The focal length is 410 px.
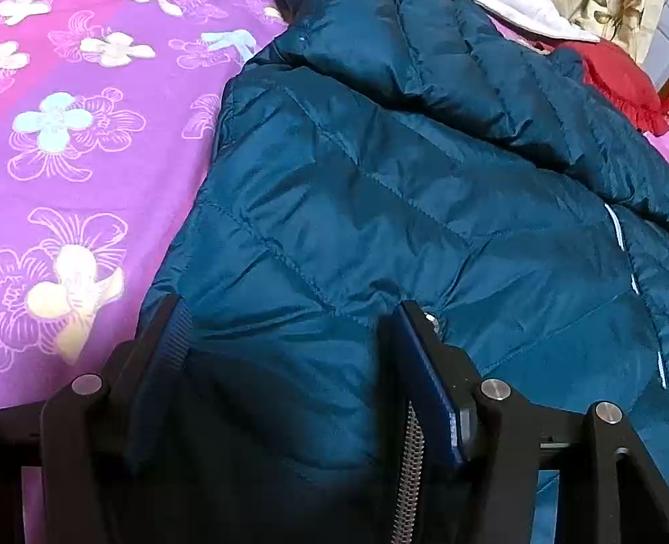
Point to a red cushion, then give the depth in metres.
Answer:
(619,81), 0.533 metres

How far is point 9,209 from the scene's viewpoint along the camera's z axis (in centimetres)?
12.1

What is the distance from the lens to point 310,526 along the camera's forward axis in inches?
3.83

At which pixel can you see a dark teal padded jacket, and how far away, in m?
[429, 188], 0.174 m

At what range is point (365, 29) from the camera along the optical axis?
0.613 ft

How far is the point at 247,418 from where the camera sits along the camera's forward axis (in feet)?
0.354

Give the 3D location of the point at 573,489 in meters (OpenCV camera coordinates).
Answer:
(0.050, 0.046, 0.066)

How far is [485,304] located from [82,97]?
20.6 cm

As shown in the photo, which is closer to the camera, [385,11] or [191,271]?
[191,271]

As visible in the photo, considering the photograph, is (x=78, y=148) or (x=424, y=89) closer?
(x=78, y=148)

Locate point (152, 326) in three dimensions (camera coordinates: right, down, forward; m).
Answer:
(-0.044, 0.015, 0.094)

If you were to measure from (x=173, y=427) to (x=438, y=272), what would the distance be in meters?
0.107

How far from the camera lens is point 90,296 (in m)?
0.121

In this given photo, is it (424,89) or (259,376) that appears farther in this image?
(424,89)

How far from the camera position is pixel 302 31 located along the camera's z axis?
0.178m

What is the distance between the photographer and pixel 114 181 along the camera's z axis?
0.147 meters

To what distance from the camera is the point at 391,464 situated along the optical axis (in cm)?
11.1

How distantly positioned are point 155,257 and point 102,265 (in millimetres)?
20

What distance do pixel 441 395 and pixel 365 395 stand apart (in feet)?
0.136
